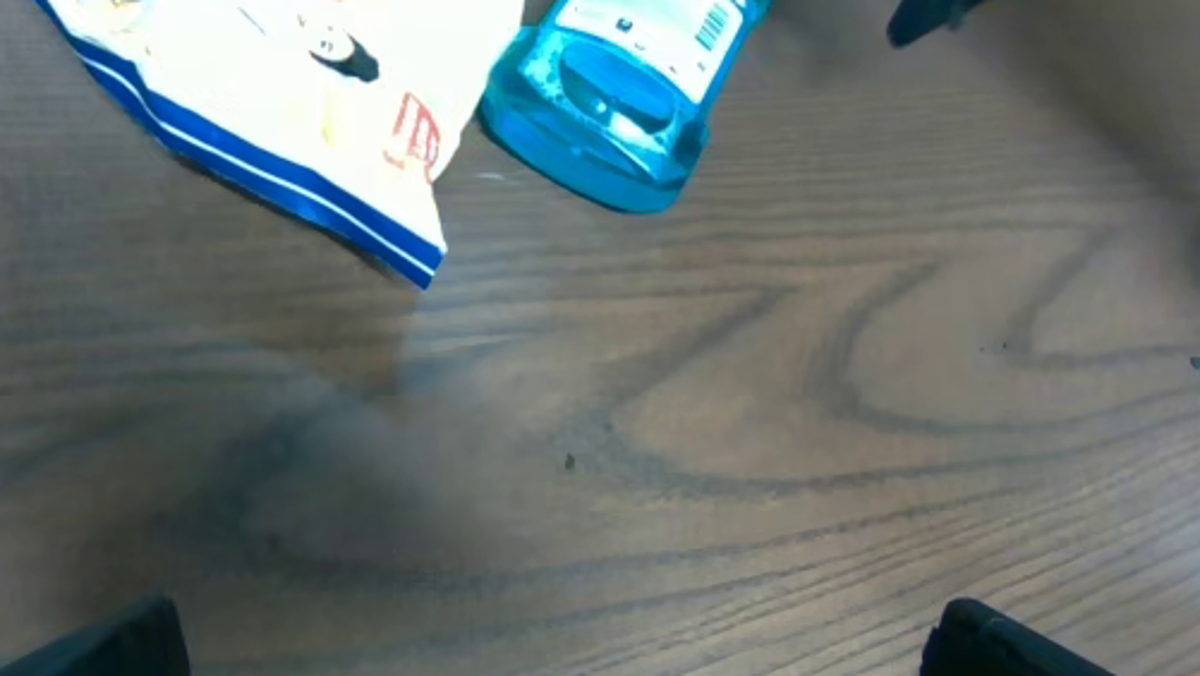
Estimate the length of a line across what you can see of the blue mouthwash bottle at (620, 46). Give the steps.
Real size ≈ 6.4 cm
Endpoints: (550, 14), (718, 91)
Size in the image = √((718 - 550)² + (91 - 14)²) = 185 px
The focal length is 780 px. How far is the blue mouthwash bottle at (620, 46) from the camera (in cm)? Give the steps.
Depth = focal length · real size / size in the image = 780 · 6.4 / 185 = 27.0 cm
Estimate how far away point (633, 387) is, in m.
0.26
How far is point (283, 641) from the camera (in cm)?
19.7
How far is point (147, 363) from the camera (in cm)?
21.2
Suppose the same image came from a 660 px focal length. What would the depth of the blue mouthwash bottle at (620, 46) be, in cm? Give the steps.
Depth = focal length · real size / size in the image = 660 · 6.4 / 185 = 22.8 cm
